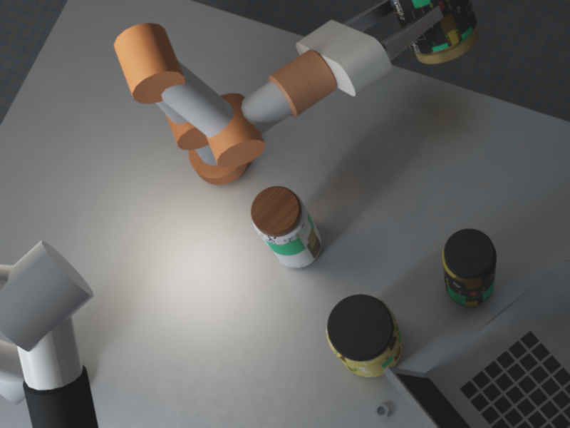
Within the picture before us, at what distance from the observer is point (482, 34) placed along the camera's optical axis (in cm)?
217.0

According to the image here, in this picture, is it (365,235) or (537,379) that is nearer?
(537,379)

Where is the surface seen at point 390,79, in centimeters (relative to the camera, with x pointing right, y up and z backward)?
(14.4, 18.4, -128.8)

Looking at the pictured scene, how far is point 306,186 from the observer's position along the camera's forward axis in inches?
49.74

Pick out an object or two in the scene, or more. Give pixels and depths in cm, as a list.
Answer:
- jar (286, 226): 108.8 cm

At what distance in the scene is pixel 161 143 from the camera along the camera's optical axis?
52.10 inches

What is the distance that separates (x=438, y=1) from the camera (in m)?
1.08

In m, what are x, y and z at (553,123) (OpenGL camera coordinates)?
(0.351, 0.117, -1.226)

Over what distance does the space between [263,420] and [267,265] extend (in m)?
0.20

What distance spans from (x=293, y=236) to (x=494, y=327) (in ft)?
0.90

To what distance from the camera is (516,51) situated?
2141 millimetres

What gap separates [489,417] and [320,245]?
301 millimetres

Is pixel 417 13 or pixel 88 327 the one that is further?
pixel 88 327

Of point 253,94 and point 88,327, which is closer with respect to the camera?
point 253,94

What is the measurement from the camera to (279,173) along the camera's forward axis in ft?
4.19

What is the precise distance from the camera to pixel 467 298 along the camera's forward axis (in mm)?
1128

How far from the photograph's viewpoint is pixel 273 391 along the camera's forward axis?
1.19 m

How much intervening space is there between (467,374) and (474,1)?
1287 millimetres
